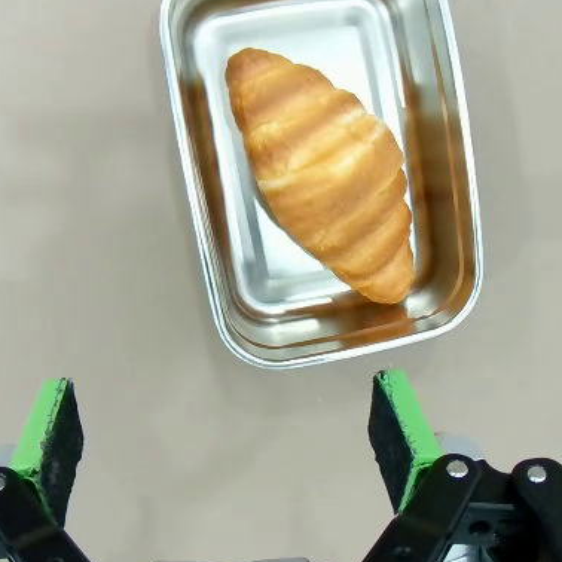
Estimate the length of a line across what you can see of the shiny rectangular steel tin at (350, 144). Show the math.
Actual size ≈ 13.9 cm
Opposite edges: (184, 172), (467, 125)
Size in the image = √((467 - 184)² + (172 - 125)²) = 287 px
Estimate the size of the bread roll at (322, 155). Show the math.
Actual size ≈ 14.4 cm
Opposite edges: (271, 52), (396, 302)
Size in the image = √((396 - 271)² + (302 - 52)²) = 280 px
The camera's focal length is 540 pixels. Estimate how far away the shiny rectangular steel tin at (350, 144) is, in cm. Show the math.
Depth = focal length × actual size / size in the image = 540 × 13.9 / 287 = 26.2 cm
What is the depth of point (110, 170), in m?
0.280
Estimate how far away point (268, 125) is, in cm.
25.4
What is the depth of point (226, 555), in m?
0.332
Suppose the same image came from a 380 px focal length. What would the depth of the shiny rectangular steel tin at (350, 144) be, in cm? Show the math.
Depth = focal length × actual size / size in the image = 380 × 13.9 / 287 = 18.4 cm
